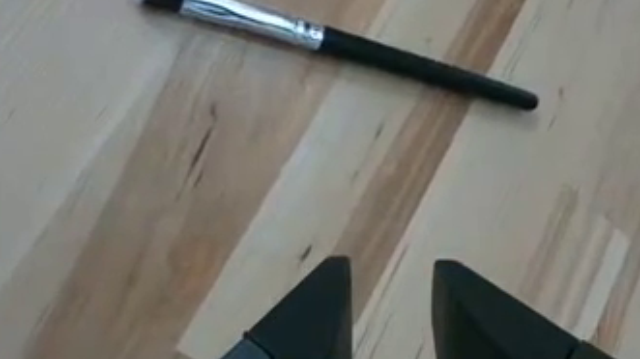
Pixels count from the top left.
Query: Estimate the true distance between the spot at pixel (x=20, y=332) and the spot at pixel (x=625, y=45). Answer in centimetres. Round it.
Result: Roughly 23 centimetres in a straight line.
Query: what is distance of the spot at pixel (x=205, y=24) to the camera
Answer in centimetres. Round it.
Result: I'd say 17 centimetres.
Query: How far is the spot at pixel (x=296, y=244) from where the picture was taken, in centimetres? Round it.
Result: Close to 18 centimetres.
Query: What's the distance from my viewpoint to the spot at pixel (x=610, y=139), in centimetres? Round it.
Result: 23 centimetres or so.
